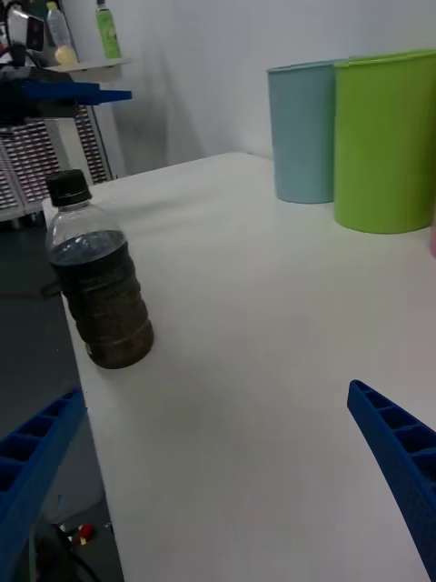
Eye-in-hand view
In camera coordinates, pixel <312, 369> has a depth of 31.4 centimeters.
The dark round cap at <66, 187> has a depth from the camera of 27.4 centimeters.
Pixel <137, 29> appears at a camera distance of 154.0 centimeters.
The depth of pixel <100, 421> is 29.9 centimeters.
